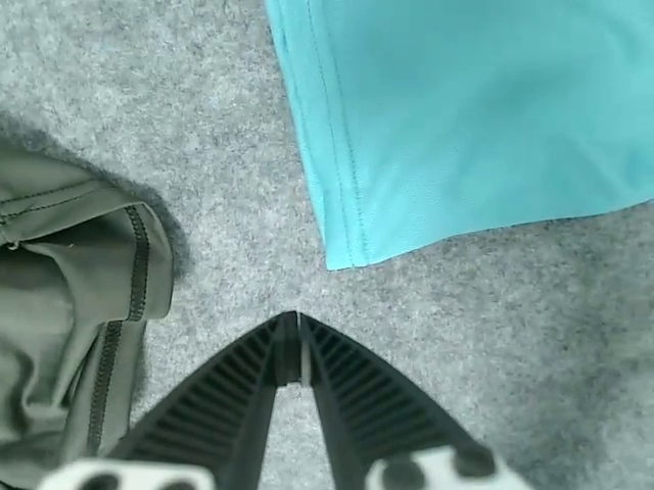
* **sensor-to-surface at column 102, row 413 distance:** 22.3cm
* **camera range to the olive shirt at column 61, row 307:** 20.4cm
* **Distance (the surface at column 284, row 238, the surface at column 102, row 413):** 12.2cm
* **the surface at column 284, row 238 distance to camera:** 22.0cm
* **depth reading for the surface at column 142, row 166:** 21.2cm
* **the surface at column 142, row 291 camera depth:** 20.2cm
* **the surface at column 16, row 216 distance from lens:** 20.2cm
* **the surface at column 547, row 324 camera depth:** 22.7cm
